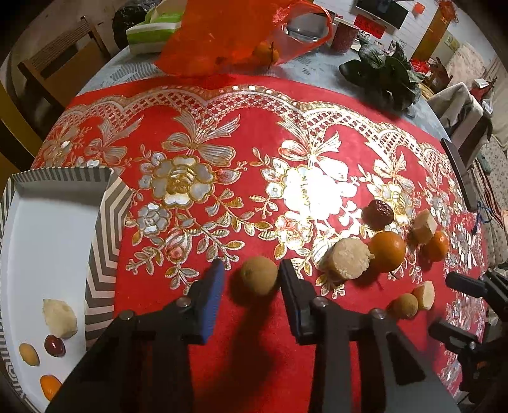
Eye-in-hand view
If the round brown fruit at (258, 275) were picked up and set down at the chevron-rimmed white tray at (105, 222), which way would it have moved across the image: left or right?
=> left
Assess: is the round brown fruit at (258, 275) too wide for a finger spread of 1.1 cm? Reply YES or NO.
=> YES
